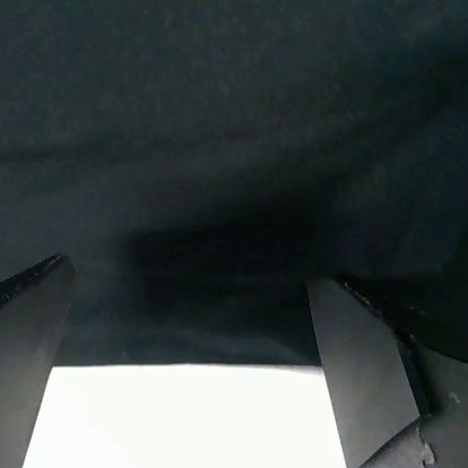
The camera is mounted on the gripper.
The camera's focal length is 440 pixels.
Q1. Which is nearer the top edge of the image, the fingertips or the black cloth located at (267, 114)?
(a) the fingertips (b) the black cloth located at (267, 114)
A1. (b) the black cloth located at (267, 114)

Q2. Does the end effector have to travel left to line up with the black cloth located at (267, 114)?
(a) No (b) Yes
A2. (a) No

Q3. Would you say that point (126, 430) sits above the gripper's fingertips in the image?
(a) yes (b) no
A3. (b) no

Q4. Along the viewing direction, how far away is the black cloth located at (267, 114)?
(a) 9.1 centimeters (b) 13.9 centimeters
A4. (b) 13.9 centimeters

